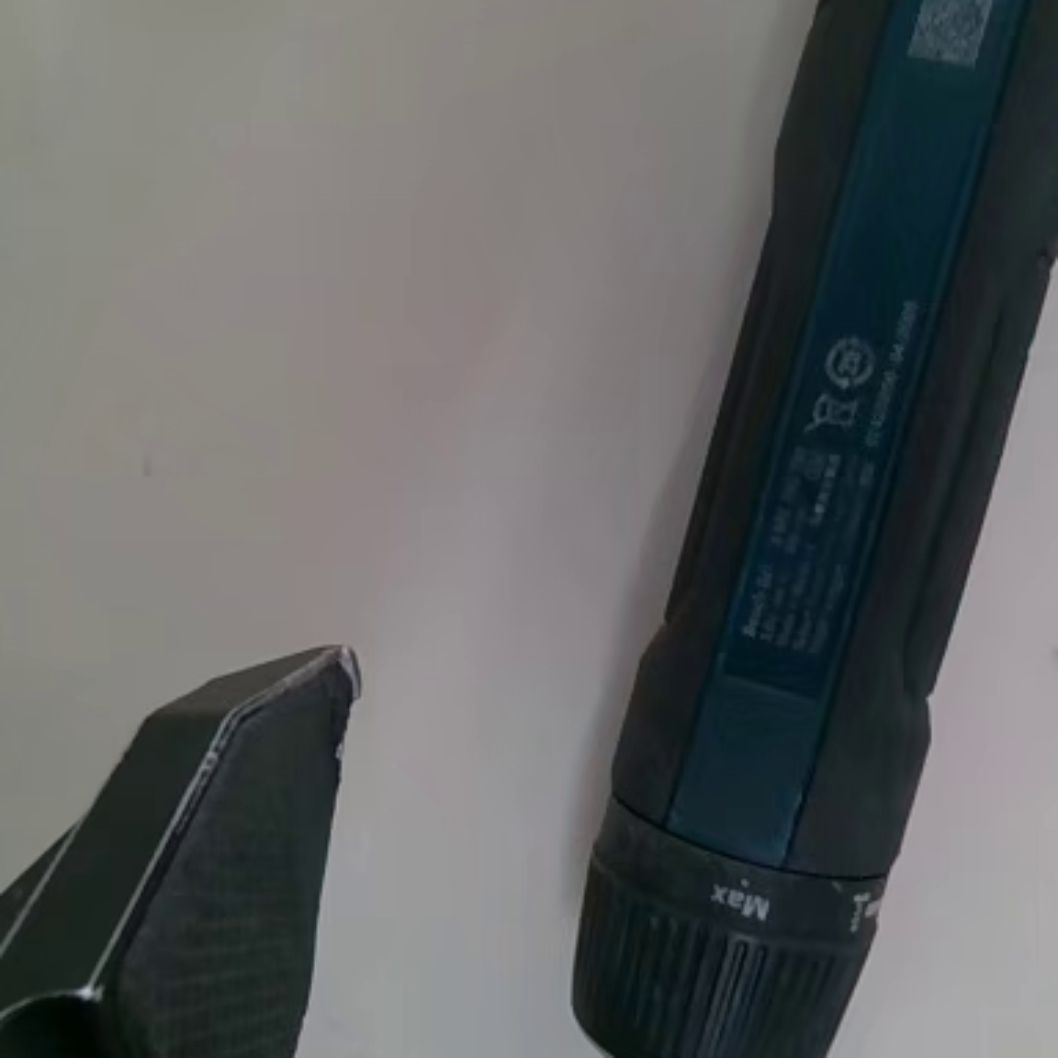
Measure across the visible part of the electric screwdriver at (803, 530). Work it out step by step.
Actual size: about 3.4 cm
Edge pixels: (695, 502), (966, 574)
Apparent size = sqrt((966 - 695)^2 + (574 - 502)^2) = 280 px
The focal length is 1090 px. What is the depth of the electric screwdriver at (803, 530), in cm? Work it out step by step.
Depth = focal length * actual size / apparent size = 1090 * 3.4 / 280 = 13.2 cm
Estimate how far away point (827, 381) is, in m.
0.13
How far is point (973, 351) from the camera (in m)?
0.13
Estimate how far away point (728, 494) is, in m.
0.13
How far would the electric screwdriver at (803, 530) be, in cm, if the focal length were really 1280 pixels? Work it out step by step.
Depth = focal length * actual size / apparent size = 1280 * 3.4 / 280 = 15.5 cm
